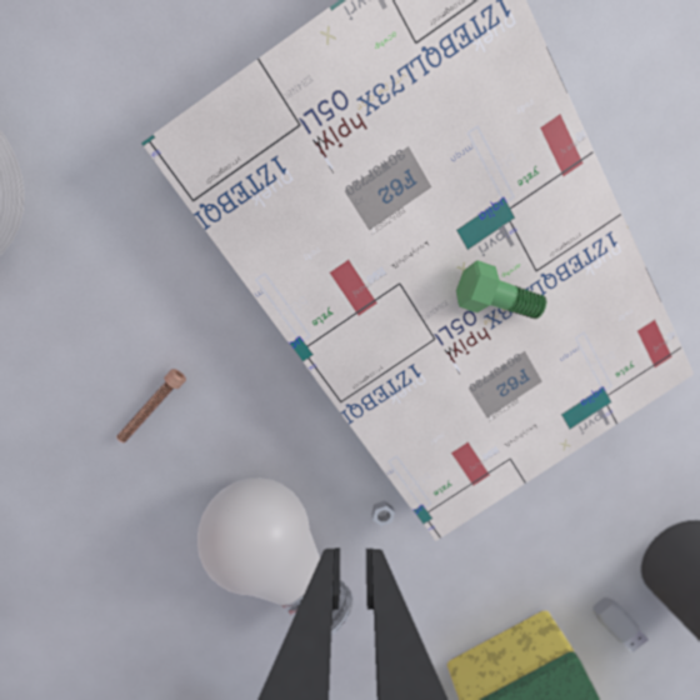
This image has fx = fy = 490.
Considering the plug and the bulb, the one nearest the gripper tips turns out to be the bulb.
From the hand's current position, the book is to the right.
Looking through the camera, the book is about 7.0 inches away.
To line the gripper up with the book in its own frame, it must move 3.1 inches up.
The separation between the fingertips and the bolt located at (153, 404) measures 4.5 inches.
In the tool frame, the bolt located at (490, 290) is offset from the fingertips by 1.9 inches to the right, 2.3 inches up and 2.5 inches forward.
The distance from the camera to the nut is 9.5 inches.
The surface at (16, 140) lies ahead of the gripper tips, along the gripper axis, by 3.6 inches.
